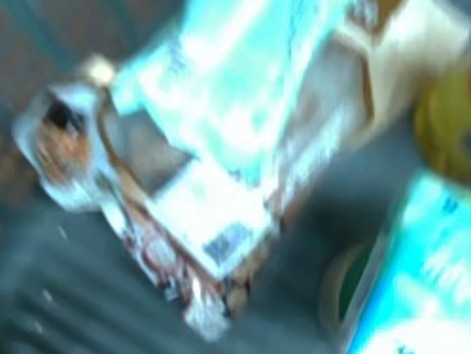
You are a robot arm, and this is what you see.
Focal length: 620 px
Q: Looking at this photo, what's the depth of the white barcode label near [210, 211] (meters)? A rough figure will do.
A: 0.29
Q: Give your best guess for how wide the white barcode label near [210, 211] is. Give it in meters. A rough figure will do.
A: 0.05
